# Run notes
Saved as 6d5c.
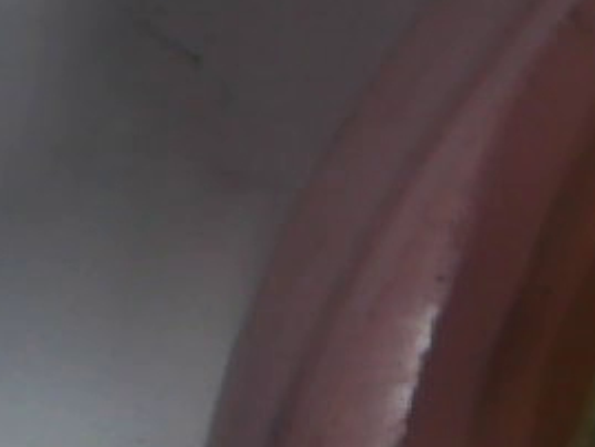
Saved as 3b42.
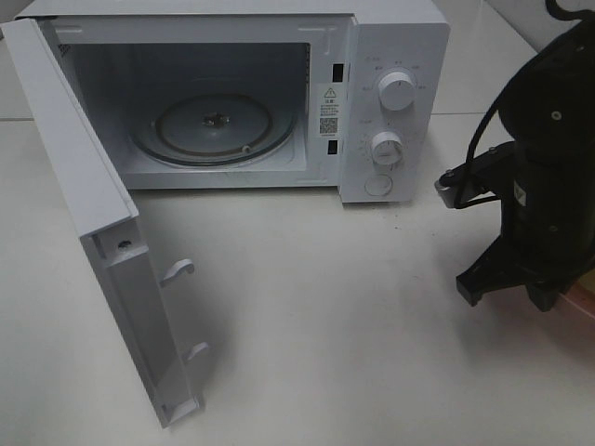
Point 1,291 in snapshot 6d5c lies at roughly 0.175 m from the camera.
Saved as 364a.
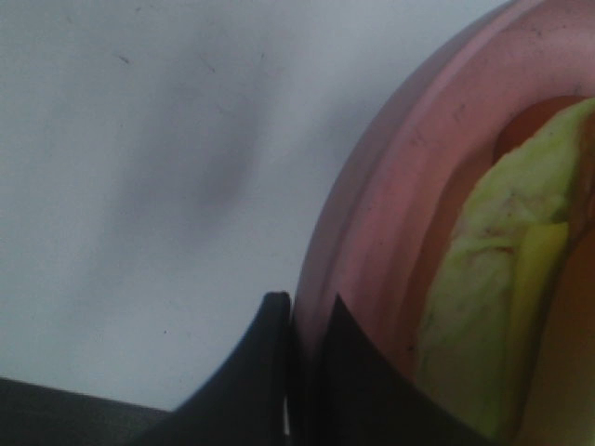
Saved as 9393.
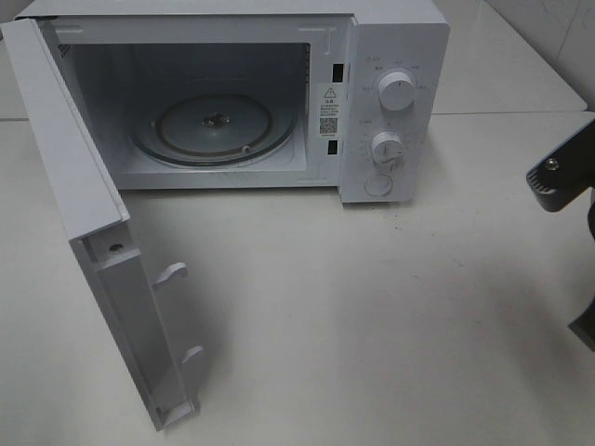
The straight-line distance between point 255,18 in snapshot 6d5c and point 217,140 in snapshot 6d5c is 0.020 m.
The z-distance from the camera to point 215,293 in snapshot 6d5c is 0.190 m.
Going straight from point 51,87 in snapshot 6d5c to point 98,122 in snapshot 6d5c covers 0.009 m.
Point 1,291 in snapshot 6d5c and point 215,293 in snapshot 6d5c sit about 0.037 m from each other.
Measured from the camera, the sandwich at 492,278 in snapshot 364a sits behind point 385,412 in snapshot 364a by 0.055 m.
